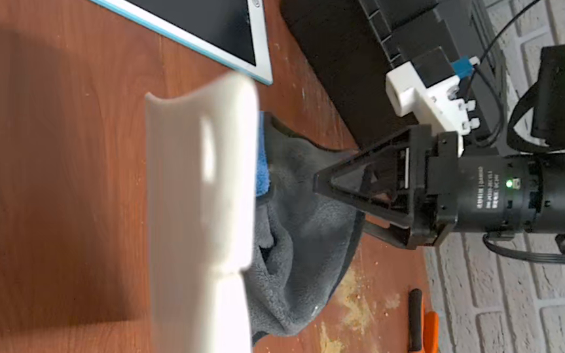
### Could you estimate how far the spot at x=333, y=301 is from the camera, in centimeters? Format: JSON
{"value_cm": 54.1}

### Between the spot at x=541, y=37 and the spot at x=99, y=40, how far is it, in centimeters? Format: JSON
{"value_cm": 73.6}

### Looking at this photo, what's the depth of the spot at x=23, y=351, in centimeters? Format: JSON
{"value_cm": 24.1}

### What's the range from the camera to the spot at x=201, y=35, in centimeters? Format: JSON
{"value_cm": 46.3}

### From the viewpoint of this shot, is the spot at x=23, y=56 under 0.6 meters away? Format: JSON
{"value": true}

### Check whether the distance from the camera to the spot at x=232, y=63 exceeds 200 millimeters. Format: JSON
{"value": true}

